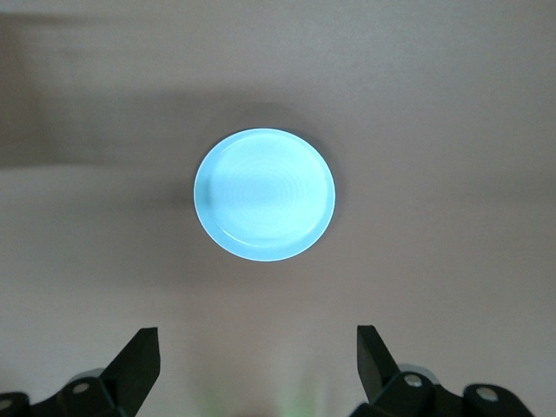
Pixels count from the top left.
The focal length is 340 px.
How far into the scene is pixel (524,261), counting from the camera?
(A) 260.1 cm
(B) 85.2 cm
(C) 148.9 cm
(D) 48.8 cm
(D) 48.8 cm
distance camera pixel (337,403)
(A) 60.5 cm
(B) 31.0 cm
(A) 60.5 cm
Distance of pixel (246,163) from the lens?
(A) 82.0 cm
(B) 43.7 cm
(B) 43.7 cm
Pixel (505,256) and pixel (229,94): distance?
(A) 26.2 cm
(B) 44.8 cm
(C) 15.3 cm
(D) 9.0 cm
(B) 44.8 cm
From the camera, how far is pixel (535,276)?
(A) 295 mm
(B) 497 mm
(B) 497 mm
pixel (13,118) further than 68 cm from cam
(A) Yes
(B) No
(B) No
